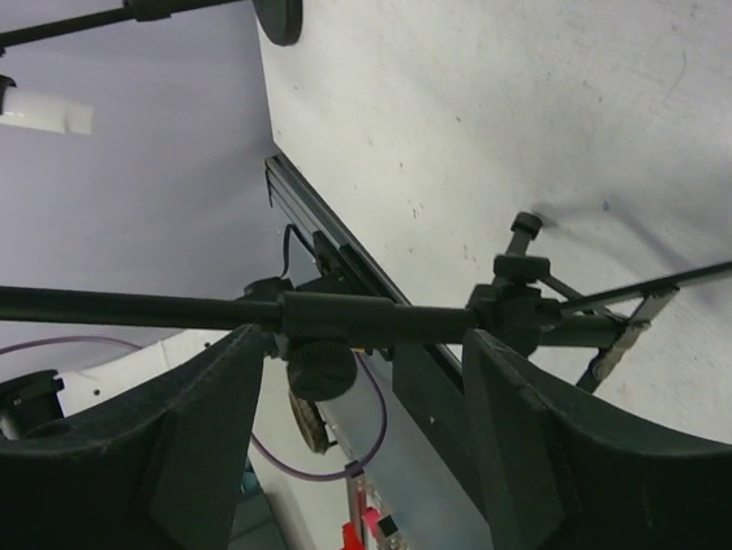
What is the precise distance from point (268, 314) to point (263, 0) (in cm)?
47.0

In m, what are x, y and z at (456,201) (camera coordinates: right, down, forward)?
(0.066, -0.054, 0.373)

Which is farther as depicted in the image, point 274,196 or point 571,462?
point 274,196

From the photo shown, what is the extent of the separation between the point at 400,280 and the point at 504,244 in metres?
0.19

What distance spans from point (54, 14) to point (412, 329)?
60.6 centimetres

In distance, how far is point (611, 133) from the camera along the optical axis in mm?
235

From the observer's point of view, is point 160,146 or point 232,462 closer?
point 232,462

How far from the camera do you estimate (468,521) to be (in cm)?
58.2

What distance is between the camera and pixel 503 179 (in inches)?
12.49

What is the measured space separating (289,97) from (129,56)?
0.673 ft

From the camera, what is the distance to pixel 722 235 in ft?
0.67

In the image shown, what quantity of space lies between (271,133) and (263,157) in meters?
0.04

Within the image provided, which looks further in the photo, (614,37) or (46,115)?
(46,115)

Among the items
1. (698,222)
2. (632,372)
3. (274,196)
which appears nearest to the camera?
(698,222)

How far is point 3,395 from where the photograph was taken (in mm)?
520

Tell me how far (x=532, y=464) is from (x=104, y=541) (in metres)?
0.06

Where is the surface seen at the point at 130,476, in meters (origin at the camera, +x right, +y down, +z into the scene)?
(-0.030, 0.026, 0.065)

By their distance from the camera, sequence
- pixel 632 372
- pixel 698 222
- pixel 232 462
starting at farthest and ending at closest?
pixel 632 372, pixel 698 222, pixel 232 462

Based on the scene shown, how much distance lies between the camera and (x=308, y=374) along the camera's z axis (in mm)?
183

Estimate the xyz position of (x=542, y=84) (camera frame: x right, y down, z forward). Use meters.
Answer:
(0.092, -0.099, 0.263)

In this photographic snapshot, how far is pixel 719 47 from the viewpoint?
7.17 inches

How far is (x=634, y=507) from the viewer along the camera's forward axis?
2.13 inches

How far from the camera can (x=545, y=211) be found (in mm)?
294
